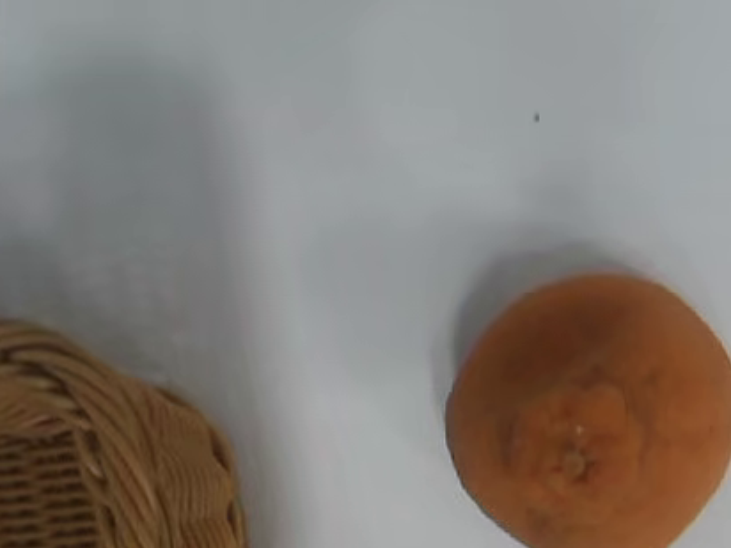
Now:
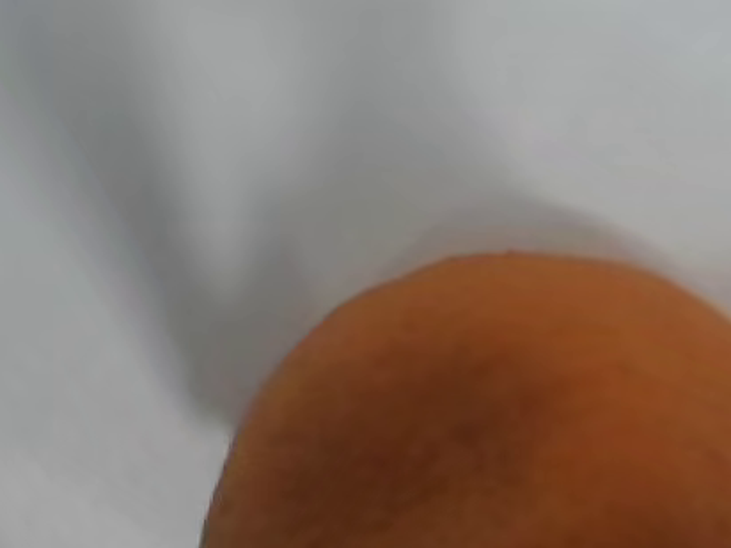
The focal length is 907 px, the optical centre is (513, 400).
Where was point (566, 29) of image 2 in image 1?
[629, 189]
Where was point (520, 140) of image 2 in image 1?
[605, 232]
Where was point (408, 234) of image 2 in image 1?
[548, 269]
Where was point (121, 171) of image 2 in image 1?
[417, 231]
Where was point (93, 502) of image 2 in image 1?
[358, 395]
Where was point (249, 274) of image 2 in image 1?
[469, 282]
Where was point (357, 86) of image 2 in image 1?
[536, 204]
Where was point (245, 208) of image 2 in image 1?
[474, 252]
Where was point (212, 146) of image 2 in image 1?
[464, 223]
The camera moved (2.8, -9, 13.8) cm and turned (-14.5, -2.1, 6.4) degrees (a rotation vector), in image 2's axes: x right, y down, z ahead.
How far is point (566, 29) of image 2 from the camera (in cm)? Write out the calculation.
Same point in image 1: (629, 189)
Lens distortion: small
Corrected for the turn = (629, 189) rotated by (14.5, 2.1, -6.4) degrees = (636, -91)
Shift in y = -91 - 29 = -120 px
Pixels from centre = -91 - 400 = -491 px
Depth = (focal length * move down - pixels from centre * move ahead) / shift = (907 * (-9) - (-491) * 13.8) / (-120) = (-8163 - (-6775.8)) / (-120) = -1387.2 / (-120) = 11.6 cm
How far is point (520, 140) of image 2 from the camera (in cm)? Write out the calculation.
Same point in image 1: (605, 232)
Lens distortion: small
Corrected for the turn = (605, 232) rotated by (14.5, 2.1, -6.4) degrees = (614, -36)
Shift in y = -36 - 140 = -176 px
Pixels from centre = -36 - 400 = -436 px
Depth = (focal length * move down - pixels from centre * move ahead) / shift = (907 * (-9) - (-436) * 13.8) / (-176) = (-8163 - (-6016.8)) / (-176) = -2146.2 / (-176) = 12.2 cm
